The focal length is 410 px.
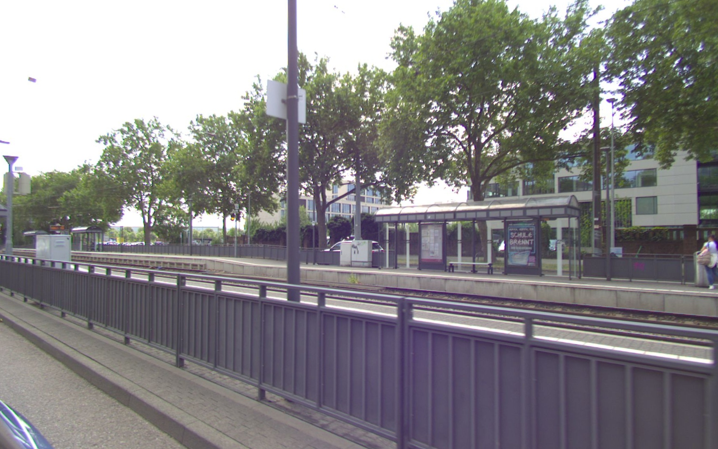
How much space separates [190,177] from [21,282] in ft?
112

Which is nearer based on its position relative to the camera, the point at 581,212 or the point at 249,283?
the point at 581,212

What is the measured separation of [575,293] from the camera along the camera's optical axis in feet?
37.8

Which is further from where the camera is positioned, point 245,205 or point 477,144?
point 245,205

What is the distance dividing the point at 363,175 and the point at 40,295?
2763cm

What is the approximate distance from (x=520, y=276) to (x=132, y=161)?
57.3 m

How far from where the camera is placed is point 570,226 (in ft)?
46.8

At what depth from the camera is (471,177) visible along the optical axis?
89.3ft

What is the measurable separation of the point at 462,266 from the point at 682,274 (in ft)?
24.2

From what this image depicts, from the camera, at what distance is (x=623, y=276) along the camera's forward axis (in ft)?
47.5

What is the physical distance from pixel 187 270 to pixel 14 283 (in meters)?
16.6

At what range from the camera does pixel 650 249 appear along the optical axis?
29.0 m

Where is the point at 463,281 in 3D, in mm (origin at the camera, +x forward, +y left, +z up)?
(14594, -3688, -1956)

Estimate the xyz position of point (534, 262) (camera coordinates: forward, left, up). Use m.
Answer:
(16.30, -6.94, -1.45)

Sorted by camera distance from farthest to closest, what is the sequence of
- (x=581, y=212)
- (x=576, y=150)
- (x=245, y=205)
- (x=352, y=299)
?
1. (x=245, y=205)
2. (x=576, y=150)
3. (x=581, y=212)
4. (x=352, y=299)

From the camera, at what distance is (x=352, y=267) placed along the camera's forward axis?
21987 mm

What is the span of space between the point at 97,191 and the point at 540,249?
63.2 m

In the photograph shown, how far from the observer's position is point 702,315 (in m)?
9.77

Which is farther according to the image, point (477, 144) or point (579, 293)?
point (477, 144)

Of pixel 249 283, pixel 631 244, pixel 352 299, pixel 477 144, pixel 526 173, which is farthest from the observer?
pixel 526 173

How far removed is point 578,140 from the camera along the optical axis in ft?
81.6

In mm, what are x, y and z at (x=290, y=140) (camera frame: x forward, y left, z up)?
(3383, 573, 680)

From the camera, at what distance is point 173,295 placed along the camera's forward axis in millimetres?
10102
